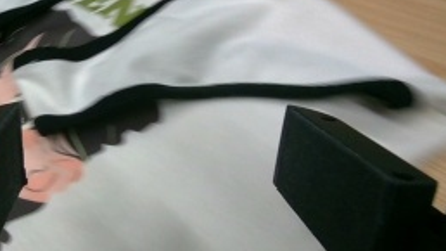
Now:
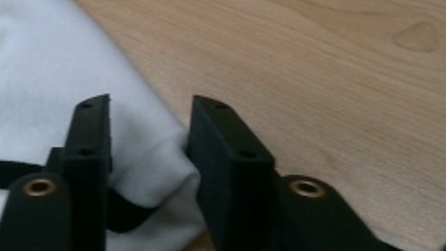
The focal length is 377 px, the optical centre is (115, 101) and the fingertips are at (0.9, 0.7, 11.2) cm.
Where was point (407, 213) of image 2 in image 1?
out of view
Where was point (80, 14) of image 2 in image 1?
[324, 1]
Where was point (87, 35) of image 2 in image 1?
[335, 13]
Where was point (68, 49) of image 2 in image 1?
[323, 21]
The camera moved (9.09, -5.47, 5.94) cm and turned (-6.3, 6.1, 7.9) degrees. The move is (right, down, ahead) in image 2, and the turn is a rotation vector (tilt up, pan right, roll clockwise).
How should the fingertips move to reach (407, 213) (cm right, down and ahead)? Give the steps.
Same point in image 1: out of view, so can't triangulate
Depth by eye ≈ 9.5 cm
Right of the camera = (x - centre x) · depth / focal length = (407 - 115) · 9.5 / 377 = 7.4 cm
Down from the camera = (y - centre y) · depth / focal length = (213 - 101) · 9.5 / 377 = 2.8 cm
Offset = (right, down, depth) - fingertips = (7.4, 2.8, 9.5) - (0.9, 0.7, 11.2) = (6.5, 2.1, -1.7) cm
If I closed now, would that point be between the fingertips? no
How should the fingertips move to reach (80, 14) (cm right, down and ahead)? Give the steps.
Same point in image 1: (324, 1)
Lens distortion: small
With the camera's turn undone = (324, 1) rotated by (6.3, -6.1, -7.9) degrees = (263, -64)
Disparity in x = 263 - 80 = 183 px
Pixels from centre = 263 - 115 = 148 px
Depth = (focal length · move right - pixels from centre · move ahead) / disparity = (377 · 9.09 - 148 · 5.94) / 183 = (3426.93 - 879.12) / 183 = 2547.81 / 183 = 13.9 cm
Right of the camera = (x - centre x) · depth / focal length = (80 - 115) · 13.9 / 377 = -1.3 cm
Down from the camera = (y - centre y) · depth / focal length = (14 - 101) · 13.9 / 377 = -3.2 cm
Offset = (right, down, depth) - fingertips = (-1.3, -3.2, 13.9) - (0.9, 0.7, 11.2) = (-2.2, -3.9, 2.7) cm
If I closed now, would that point be between the fingertips? no
